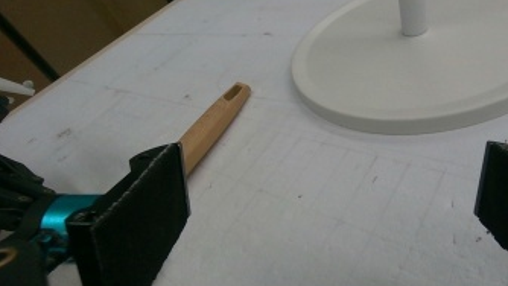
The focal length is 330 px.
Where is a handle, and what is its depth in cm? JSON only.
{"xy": [210, 125], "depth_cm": 25.1}
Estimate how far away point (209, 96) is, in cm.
31.7
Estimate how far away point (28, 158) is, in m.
0.349
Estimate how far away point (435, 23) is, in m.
0.258
